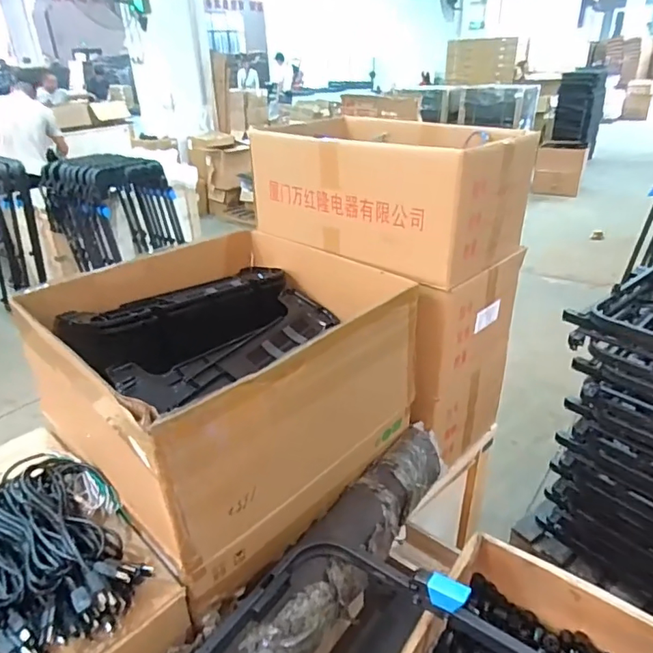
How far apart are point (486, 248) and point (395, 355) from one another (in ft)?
0.994

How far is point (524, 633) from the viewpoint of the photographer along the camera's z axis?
2.721 feet

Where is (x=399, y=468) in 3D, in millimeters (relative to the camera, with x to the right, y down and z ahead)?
(141, 276, 982)

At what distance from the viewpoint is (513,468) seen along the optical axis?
6.838 ft

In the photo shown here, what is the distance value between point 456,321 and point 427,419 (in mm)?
235

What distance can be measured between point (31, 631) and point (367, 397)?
23.77 inches

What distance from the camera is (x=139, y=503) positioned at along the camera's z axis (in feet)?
2.640

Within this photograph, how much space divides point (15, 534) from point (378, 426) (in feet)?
2.088

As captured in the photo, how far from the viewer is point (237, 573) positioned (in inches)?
31.20

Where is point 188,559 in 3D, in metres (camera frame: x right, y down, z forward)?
(-0.191, 0.322, 0.700)

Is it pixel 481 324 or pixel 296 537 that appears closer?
pixel 296 537

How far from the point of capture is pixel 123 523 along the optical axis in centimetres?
81.8

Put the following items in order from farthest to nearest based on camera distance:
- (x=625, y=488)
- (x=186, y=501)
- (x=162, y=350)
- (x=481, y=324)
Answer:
(x=625, y=488) → (x=481, y=324) → (x=162, y=350) → (x=186, y=501)

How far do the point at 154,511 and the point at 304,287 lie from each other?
62.3cm

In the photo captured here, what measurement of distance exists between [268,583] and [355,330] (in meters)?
0.406

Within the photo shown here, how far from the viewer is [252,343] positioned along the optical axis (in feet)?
3.378

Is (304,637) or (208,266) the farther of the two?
(208,266)

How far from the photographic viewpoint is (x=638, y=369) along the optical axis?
4.447ft

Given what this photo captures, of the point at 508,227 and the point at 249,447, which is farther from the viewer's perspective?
the point at 508,227

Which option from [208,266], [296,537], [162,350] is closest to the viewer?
[296,537]

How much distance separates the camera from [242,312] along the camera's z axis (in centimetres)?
108.7

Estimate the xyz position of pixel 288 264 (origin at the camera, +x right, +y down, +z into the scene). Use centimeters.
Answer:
(-9.3, -15.2, 124.5)

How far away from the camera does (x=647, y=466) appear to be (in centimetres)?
136.6
